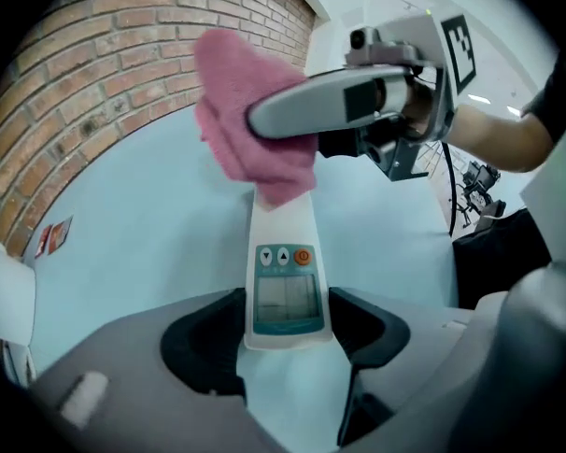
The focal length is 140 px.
How far is the surface at (354, 108) to the surface at (373, 193)? (Unit: inches) Round it. Return JSON.
Answer: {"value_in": 6}
Locate the remote control with one point. Return JSON.
Answer: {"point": [284, 275]}
